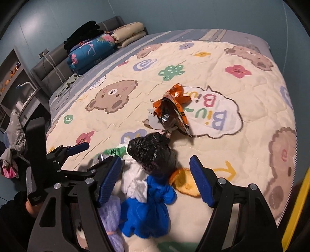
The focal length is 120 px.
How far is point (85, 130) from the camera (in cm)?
34.8
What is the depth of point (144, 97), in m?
0.347
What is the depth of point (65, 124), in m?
0.421
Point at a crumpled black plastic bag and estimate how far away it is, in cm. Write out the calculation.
Position in the image: (152, 153)
Opposite edges: (137, 162), (171, 150)
Size in the image = √((171 − 137)² + (162 − 150)²) = 36 px
Real size ≈ 4.9 cm
Distance from the camera = focal length × real size ÷ size in the image = 120 × 4.9 ÷ 36 = 16.3 cm
